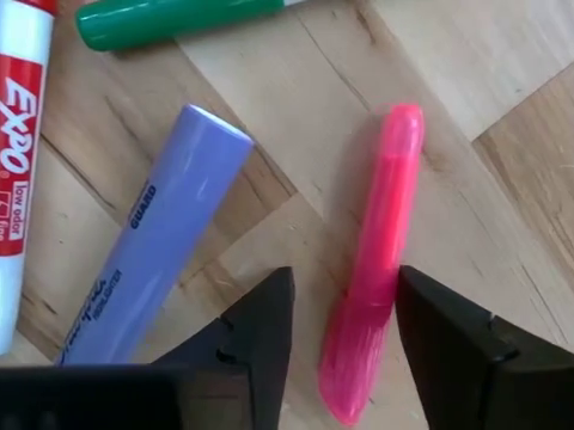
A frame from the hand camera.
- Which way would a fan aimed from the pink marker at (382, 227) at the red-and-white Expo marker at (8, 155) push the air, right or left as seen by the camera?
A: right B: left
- B: left
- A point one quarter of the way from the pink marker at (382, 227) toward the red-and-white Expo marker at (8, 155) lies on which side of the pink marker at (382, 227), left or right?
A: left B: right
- A: left
